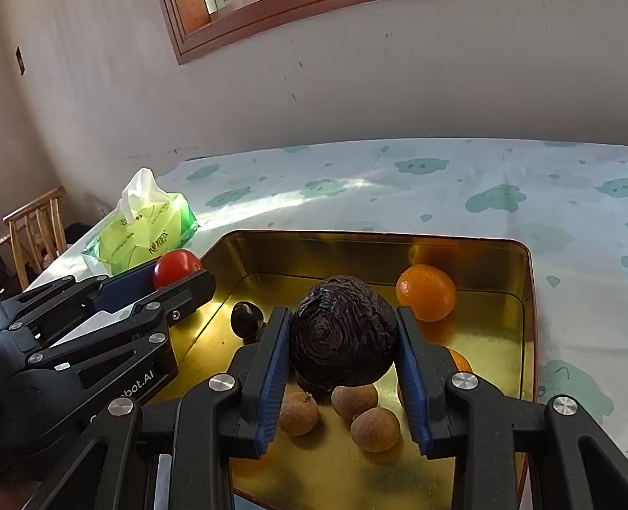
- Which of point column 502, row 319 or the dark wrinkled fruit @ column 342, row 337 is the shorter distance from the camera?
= dark wrinkled fruit @ column 342, row 337
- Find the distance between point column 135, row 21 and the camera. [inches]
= 29.0
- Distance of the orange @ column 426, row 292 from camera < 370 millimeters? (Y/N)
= Y.
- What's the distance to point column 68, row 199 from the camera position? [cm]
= 216.7
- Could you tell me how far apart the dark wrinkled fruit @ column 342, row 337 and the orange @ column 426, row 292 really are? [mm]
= 118
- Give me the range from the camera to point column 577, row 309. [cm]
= 18.1
